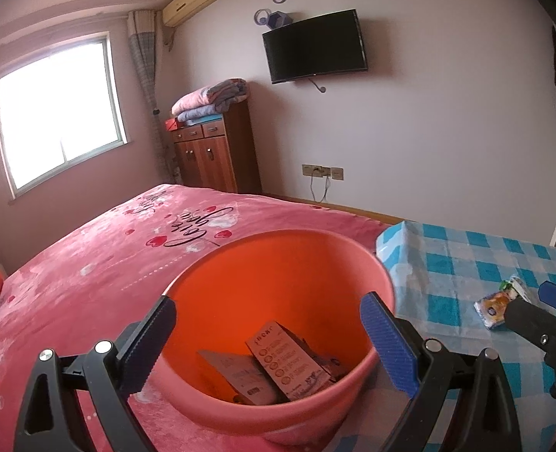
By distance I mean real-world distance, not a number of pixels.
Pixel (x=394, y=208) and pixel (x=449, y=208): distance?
40.6 centimeters
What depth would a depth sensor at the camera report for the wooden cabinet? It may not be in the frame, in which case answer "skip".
190.5 centimeters
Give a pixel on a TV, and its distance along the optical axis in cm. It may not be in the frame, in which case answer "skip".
(x=316, y=45), 116.8 centimeters
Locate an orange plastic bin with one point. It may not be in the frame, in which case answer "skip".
(x=283, y=415)
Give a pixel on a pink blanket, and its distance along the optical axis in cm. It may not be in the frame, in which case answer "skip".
(x=117, y=268), 66.2 centimeters
